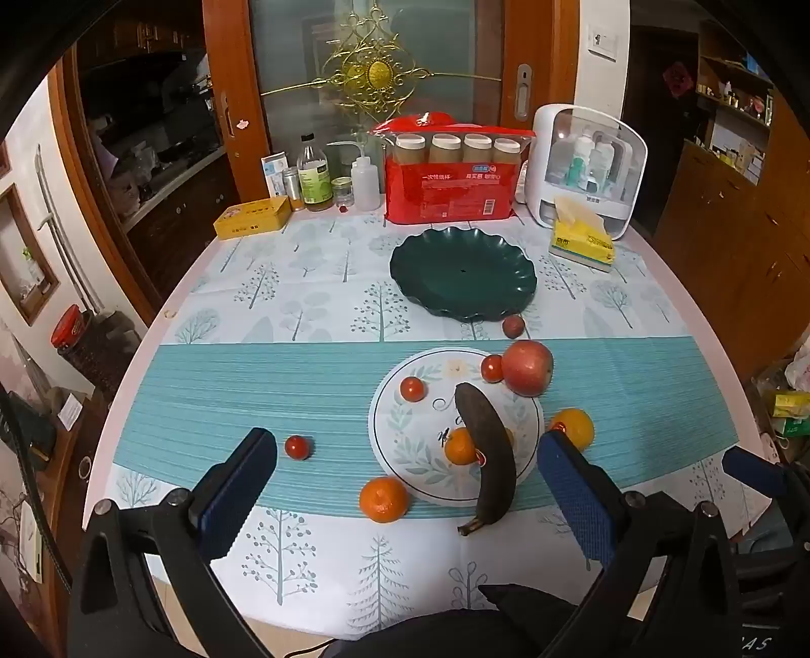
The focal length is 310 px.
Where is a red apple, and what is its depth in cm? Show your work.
Position in the image: (527, 367)
Opposite edges: (527, 339), (527, 397)
Span in the image = 397 - 339 = 58 px
Actual span ≈ 6.5 cm
Distance = focal length * actual span / span in the image = 310 * 6.5 / 58 = 34.7 cm
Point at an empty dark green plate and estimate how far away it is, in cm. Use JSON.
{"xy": [463, 276], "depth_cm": 49.5}
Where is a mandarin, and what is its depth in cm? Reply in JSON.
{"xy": [383, 499], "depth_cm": 25.4}
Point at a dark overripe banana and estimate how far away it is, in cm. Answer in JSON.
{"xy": [489, 451], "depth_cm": 26.2}
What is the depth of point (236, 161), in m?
0.666
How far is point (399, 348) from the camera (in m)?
0.410
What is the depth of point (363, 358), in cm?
40.2
